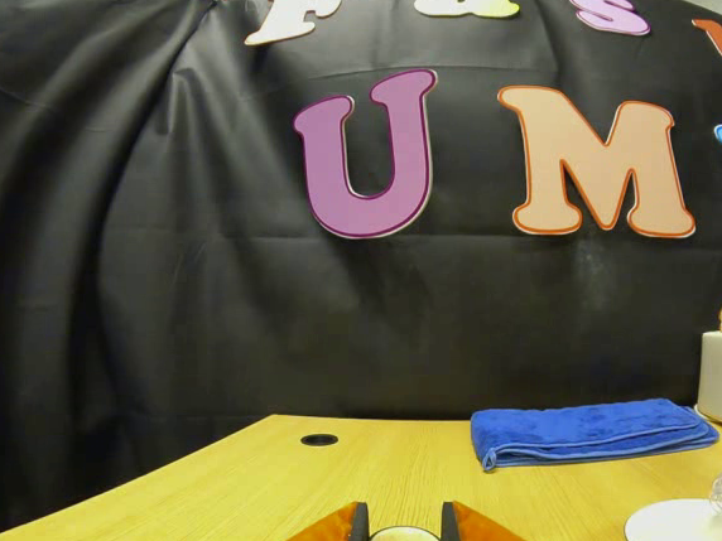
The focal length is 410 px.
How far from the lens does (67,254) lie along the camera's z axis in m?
0.508

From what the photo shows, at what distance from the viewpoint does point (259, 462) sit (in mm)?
425

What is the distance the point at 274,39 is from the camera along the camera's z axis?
79.1 cm

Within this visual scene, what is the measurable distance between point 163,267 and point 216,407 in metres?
0.300

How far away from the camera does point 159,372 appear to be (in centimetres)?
60.9

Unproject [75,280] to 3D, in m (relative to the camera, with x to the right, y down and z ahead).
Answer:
(-0.442, -0.003, 0.512)

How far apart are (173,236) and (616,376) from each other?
0.803 metres

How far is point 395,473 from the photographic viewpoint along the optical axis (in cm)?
39.0

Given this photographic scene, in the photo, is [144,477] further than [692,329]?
No

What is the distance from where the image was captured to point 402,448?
0.488 meters

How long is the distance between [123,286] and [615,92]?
0.948 metres

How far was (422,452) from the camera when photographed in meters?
0.467

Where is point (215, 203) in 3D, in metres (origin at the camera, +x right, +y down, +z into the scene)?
(-0.274, -0.148, 0.719)

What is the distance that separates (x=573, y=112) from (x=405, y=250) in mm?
416

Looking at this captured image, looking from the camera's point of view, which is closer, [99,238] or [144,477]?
[144,477]

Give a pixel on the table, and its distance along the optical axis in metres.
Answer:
(157, 526), 0.238 metres

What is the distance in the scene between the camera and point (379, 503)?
309 mm

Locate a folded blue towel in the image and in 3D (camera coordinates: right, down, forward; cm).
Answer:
(592, 431), at (30.4, 23.4, 42.8)

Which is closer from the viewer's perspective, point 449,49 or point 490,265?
point 490,265
